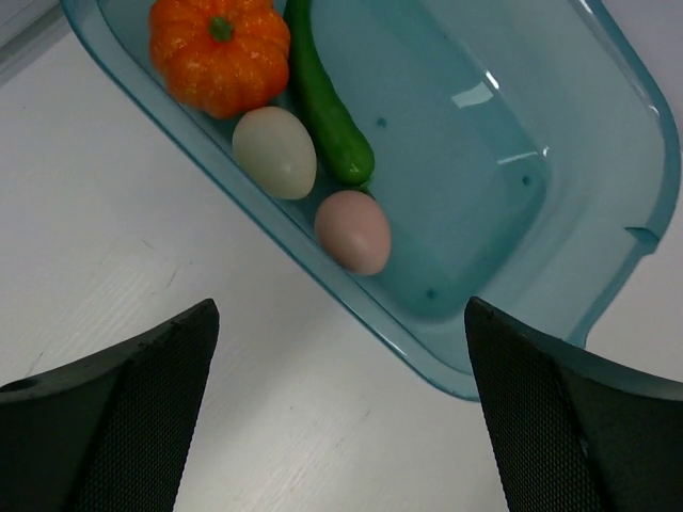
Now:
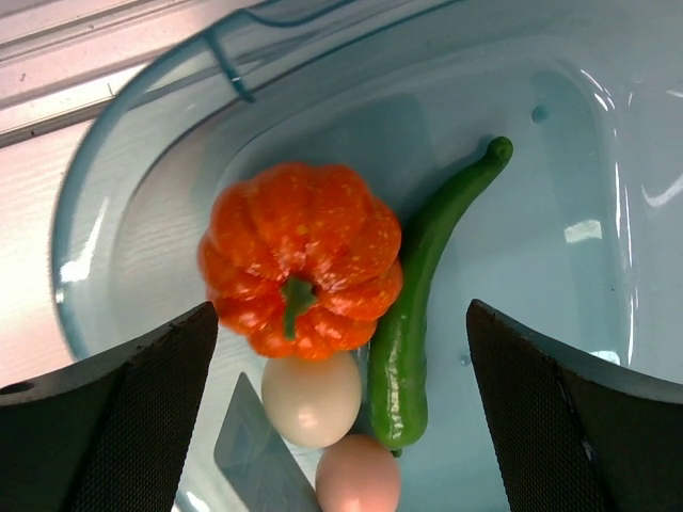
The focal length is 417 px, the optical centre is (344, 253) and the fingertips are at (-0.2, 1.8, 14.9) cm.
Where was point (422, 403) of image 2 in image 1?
[360, 137]
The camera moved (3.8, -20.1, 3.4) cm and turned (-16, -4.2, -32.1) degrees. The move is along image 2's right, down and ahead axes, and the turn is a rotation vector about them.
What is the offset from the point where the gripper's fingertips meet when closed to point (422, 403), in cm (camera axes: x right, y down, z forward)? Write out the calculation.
In image 1: (360, 137)
Lens distortion: small
Without the rotation = (360, 137) rotated by (16, 4.2, 32.1) degrees = (495, 42)
Parallax in y = 42 - 403 = -361 px
Pixels from centre = 42 - 253 = -211 px
Depth = (focal length * move down - pixels from centre * move ahead) / parallax = (417 * (-20.1) - (-211) * 3.4) / (-361) = (-8381.7 - (-717.4)) / (-361) = -7664.3 / (-361) = 21.2 cm
Right of the camera = (x - centre x) * depth / focal length = (422 - 344) * 21.2 / 417 = 4.0 cm
Down from the camera = (y - centre y) * depth / focal length = (403 - 253) * 21.2 / 417 = 7.6 cm
From the fingertips = (right, down, depth) - fingertips = (4.0, 7.6, 21.2) - (-0.2, 1.8, 14.9) = (4.2, 5.8, 6.3) cm
Would the fingertips close on that exact spot? no
